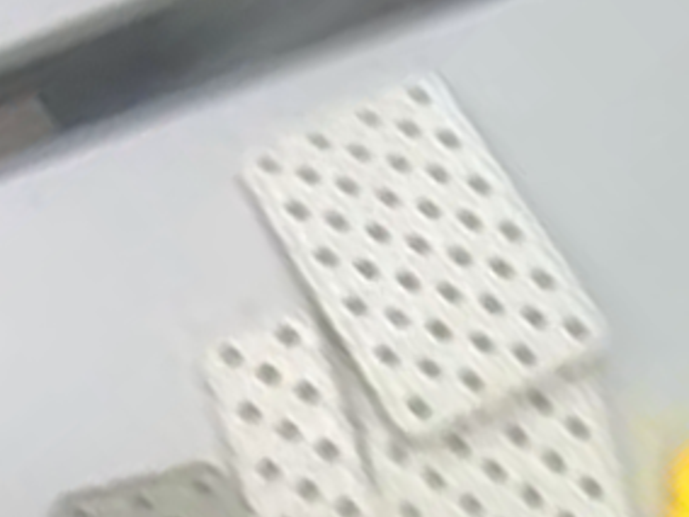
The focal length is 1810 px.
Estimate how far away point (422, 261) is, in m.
0.383
